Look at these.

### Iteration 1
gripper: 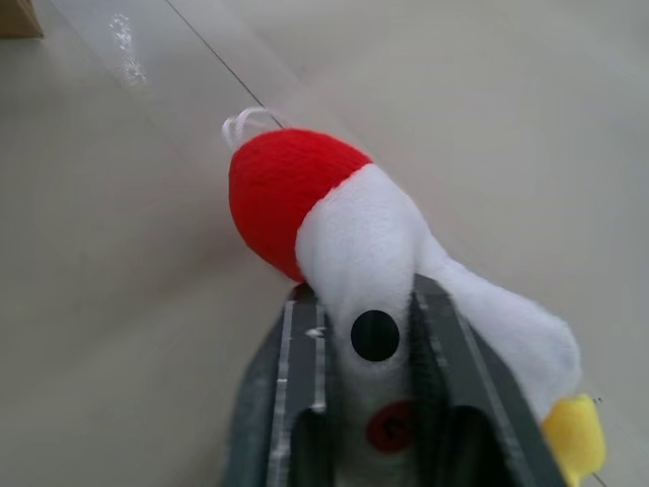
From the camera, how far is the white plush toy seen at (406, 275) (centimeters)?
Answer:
7.6 centimetres
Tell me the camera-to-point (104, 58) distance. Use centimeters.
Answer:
16.8 centimetres
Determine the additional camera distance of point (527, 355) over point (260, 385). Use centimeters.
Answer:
2.3 centimetres

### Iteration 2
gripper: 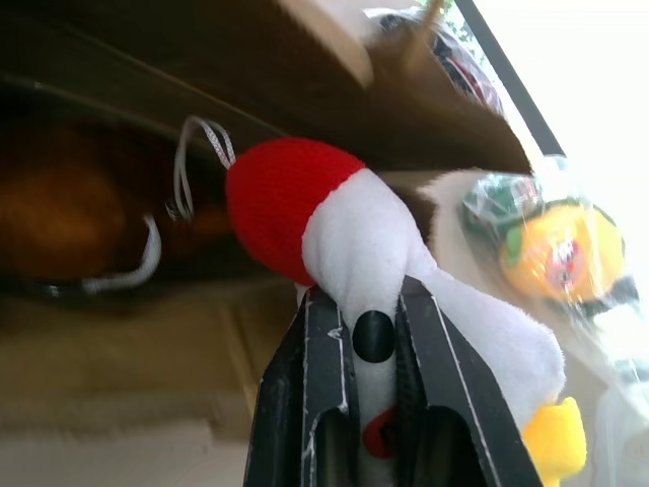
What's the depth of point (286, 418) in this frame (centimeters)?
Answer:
5.9 centimetres
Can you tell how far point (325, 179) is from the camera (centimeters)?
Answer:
8.7 centimetres
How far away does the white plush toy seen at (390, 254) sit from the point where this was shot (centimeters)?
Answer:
7.6 centimetres
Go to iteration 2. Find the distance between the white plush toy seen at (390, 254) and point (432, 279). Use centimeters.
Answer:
1.3 centimetres
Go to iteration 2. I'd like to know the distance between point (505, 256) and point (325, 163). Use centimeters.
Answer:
35.3 centimetres
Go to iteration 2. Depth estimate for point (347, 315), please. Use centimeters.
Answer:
7.2 centimetres
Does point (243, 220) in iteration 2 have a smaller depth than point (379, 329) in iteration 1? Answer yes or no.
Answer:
no
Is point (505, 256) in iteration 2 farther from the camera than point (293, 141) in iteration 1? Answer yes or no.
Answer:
yes
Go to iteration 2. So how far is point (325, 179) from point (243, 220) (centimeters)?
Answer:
2.2 centimetres
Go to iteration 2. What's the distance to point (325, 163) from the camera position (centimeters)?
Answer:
8.9 centimetres
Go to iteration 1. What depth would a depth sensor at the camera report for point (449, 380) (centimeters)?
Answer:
6.1 centimetres
